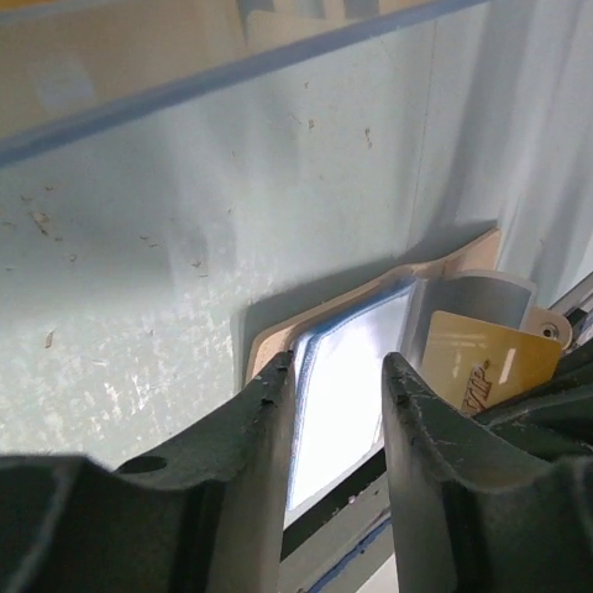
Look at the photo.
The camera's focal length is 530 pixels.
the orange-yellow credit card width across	5.1cm.
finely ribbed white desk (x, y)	Not in this picture.
